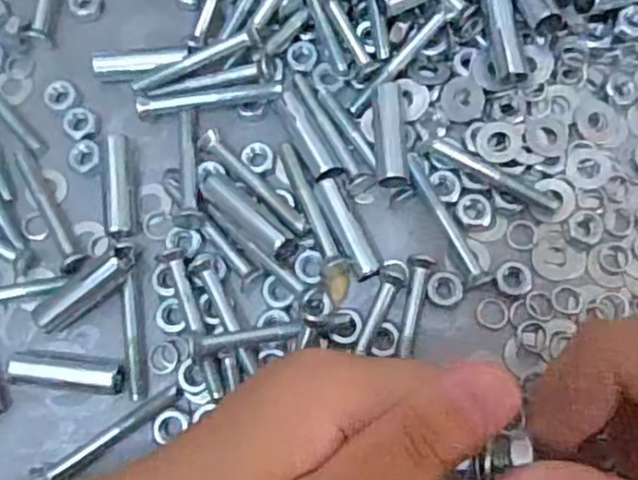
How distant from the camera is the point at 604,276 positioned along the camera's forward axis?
0.805 feet

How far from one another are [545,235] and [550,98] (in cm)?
5.4

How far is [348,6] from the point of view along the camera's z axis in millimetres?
264

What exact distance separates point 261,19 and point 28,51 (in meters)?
0.10

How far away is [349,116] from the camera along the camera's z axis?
0.26 m

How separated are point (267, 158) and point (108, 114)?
69 millimetres

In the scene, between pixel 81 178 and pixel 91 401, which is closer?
pixel 91 401

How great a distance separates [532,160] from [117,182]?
0.16 m

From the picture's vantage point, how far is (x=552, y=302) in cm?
24.3

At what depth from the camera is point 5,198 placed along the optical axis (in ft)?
0.85

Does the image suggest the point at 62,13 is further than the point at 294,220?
Yes

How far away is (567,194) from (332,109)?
0.09m

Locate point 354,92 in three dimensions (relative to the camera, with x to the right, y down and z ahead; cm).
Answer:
(1.4, -5.8, 26.6)

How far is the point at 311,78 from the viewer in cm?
26.9

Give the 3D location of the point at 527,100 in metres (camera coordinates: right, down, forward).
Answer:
(0.080, -0.054, 0.258)

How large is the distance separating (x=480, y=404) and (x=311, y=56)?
0.17 meters

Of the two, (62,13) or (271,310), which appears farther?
(62,13)

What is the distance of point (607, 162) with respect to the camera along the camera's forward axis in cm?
25.4

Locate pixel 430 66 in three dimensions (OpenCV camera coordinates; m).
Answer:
(0.044, -0.068, 0.264)

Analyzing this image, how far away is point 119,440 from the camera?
23.1 cm

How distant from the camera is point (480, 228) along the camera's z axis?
0.25 meters
